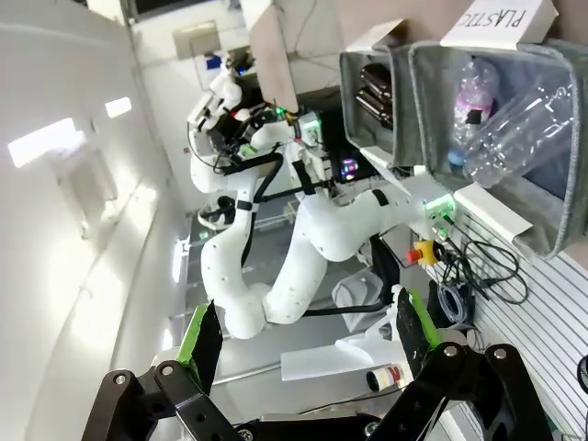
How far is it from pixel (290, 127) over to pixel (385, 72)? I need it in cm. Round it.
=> 121cm
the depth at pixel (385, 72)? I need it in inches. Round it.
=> 26in
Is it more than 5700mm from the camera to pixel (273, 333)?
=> no
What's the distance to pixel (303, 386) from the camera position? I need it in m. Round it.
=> 2.92m
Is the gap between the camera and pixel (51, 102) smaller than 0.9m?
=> no
